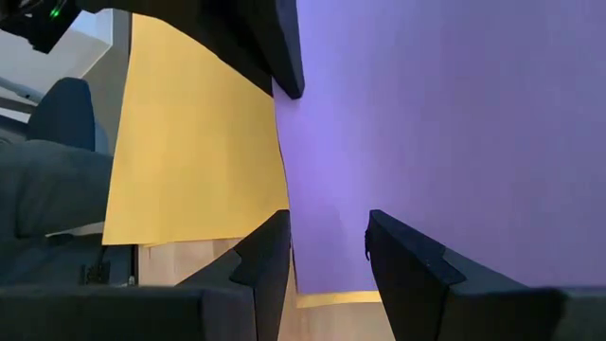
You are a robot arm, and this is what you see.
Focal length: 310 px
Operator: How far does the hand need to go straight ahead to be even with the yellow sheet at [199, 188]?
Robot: 4.4 inches.
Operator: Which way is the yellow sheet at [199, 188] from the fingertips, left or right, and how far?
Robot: Left 3.5 inches.
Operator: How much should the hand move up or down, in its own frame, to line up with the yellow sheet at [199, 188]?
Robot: Down 1.4 inches.
